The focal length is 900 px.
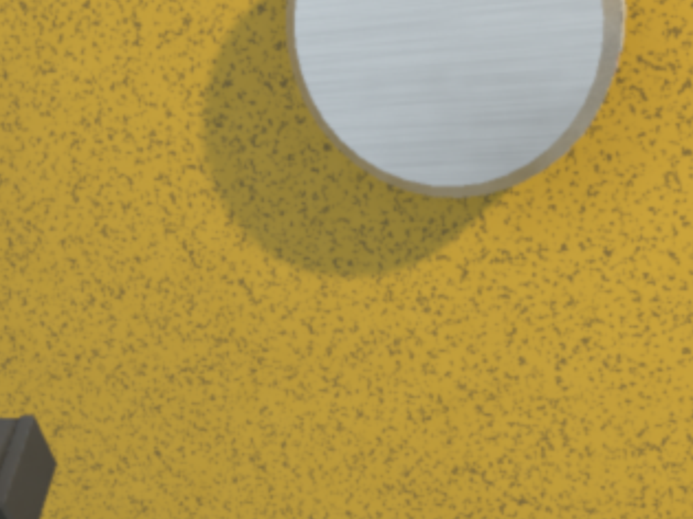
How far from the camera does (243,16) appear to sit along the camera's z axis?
0.886ft

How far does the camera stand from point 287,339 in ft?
0.986

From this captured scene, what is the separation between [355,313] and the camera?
0.949ft

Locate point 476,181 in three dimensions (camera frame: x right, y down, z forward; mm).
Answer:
(33, -20, 227)

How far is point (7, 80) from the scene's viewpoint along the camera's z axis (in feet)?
0.995

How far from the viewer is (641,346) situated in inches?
10.33

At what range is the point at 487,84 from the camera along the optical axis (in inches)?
8.59

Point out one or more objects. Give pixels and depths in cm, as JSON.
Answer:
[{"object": "can", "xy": [454, 20], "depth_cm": 21.6}]

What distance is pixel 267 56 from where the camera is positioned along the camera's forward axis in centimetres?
27.1

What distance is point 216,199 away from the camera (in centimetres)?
29.2
